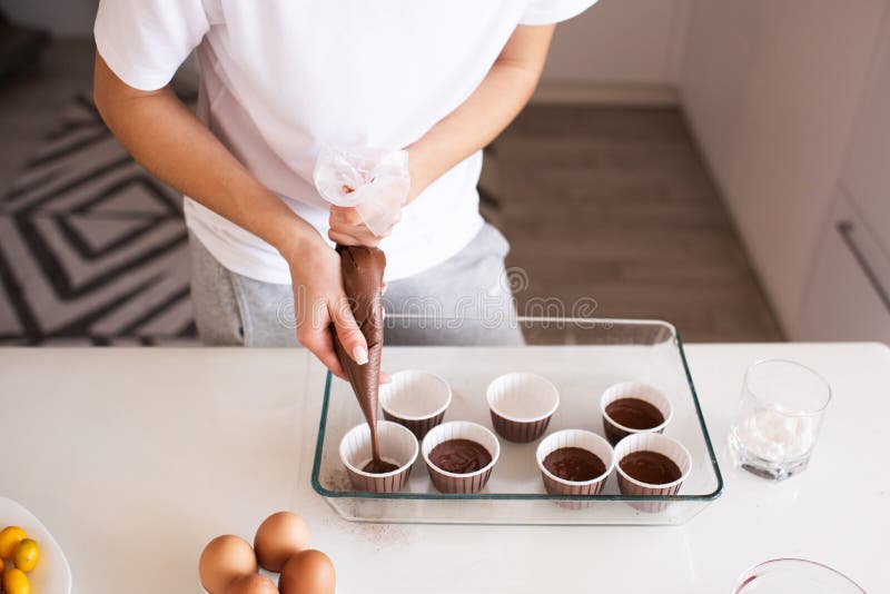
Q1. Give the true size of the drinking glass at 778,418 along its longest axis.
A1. About 9.3 cm.

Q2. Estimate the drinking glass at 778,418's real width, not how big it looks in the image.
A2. 6.6 cm, roughly.

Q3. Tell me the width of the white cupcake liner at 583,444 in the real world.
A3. I'd put it at 6.2 cm.

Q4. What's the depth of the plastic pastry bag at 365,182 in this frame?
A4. Roughly 104.2 cm from the viewpoint.

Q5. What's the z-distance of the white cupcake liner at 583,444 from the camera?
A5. 104.7 cm or so.

